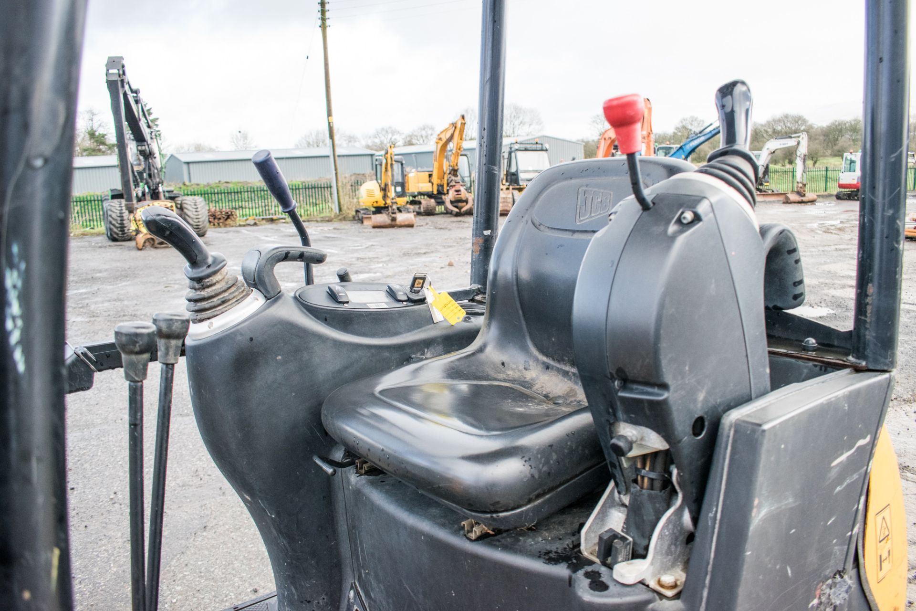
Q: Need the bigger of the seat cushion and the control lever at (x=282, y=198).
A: The seat cushion.
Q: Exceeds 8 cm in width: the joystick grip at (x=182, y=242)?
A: No.
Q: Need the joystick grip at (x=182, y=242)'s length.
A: ~15 cm.
